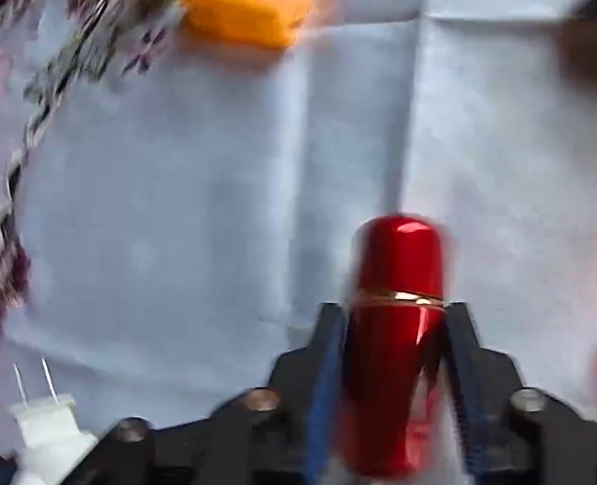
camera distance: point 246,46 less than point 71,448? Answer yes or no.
No.
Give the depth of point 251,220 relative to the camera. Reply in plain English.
Looking through the camera, point 251,220 is about 151 mm away.
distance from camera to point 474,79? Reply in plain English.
From the lens, point 474,79 is about 136 mm away.
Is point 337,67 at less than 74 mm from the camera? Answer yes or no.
No.
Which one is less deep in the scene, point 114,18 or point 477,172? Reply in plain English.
When point 114,18 and point 477,172 are compared by distance to the camera, the closer is point 477,172.
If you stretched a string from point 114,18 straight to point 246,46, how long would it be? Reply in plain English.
Measured in 3D, the distance from point 114,18 to point 246,46 is 104 mm.
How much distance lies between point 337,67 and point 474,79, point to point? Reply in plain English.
The real-world distance between point 337,67 and point 474,79 is approximately 51 mm.
